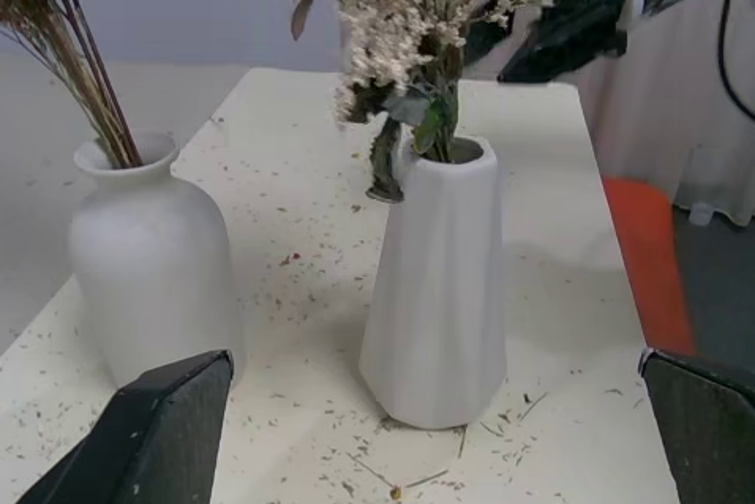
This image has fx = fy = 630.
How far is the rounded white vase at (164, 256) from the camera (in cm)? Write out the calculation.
Actual size ≈ 7.0 cm
Endpoints: (73, 272), (227, 246)
Size in pixels = √((227 - 73)² + (272 - 246)²) = 156 px
Depth = focal length × actual size / size in pixels = 630 × 7.0 / 156 = 28.3 cm
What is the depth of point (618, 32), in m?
0.302
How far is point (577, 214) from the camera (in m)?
0.493
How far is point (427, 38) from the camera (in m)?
0.227
